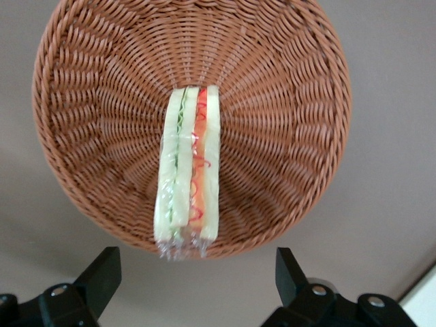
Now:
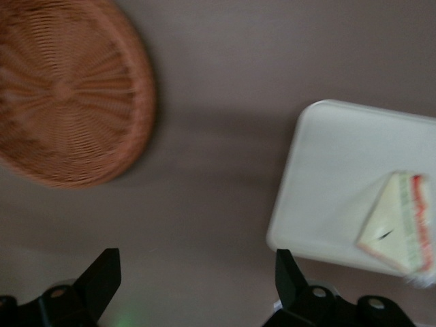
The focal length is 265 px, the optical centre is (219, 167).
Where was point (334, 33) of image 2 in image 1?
out of view
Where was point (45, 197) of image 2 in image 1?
[87, 234]
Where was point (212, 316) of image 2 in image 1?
out of view
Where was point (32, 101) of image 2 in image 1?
[136, 117]
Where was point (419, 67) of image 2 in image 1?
out of view
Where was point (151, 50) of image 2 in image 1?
hidden
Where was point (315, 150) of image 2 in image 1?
out of view
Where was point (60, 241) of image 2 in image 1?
hidden
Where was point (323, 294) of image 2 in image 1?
on the gripper
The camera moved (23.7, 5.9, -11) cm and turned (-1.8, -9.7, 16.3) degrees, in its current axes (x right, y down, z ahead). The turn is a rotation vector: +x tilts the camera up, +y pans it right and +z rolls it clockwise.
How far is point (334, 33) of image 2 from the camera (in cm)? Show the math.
In image 1: out of view, so can't triangulate
Depth: about 34.4 cm
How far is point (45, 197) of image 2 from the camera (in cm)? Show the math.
In image 1: (87, 234)
Lens distortion: small
Without the rotation = (87, 234) rotated by (1.8, 9.7, -16.3) degrees = (160, 248)
Shift in x = 160 - 45 = 115 px
Pixels from centre = 160 - 219 = -59 px
Depth = (focal length * move right - pixels from centre * move ahead) / shift = (265 * 23.7 - (-59) * (-11)) / 115 = (6280.5 - 649) / 115 = 5631.5 / 115 = 49.0 cm
